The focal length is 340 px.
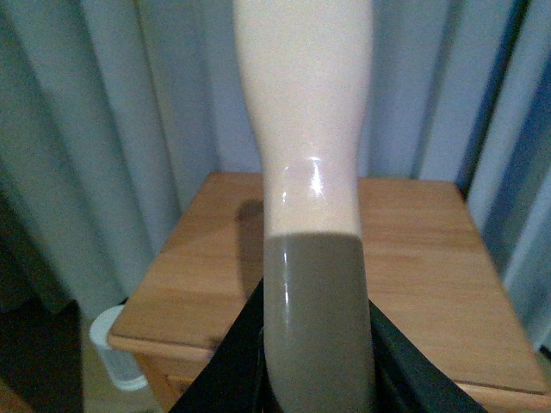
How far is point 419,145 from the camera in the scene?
605 millimetres

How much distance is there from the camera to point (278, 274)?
0.07 metres

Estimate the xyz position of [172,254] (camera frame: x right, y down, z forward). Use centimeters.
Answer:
(-15.5, 6.6, 51.8)

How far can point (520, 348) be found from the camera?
1.201 feet

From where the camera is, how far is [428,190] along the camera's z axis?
0.62 meters

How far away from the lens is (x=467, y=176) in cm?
60.3

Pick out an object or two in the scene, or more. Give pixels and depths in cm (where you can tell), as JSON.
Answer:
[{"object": "brush handle", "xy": [302, 129], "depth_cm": 8.4}, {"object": "white round container", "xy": [126, 370]}]

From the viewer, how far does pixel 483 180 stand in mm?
553

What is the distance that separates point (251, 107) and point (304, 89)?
16 millimetres

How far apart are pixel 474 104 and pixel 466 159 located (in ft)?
0.32

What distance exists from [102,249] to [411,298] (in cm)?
67.7

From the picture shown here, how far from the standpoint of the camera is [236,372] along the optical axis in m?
0.06

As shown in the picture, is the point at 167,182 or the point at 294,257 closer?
the point at 294,257

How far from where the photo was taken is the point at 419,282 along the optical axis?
0.45 m

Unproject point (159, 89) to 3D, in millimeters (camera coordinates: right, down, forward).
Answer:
(-207, -217, 611)

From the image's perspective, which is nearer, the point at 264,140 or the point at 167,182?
the point at 264,140

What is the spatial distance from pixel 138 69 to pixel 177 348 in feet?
1.45

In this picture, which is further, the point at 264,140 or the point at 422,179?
the point at 422,179
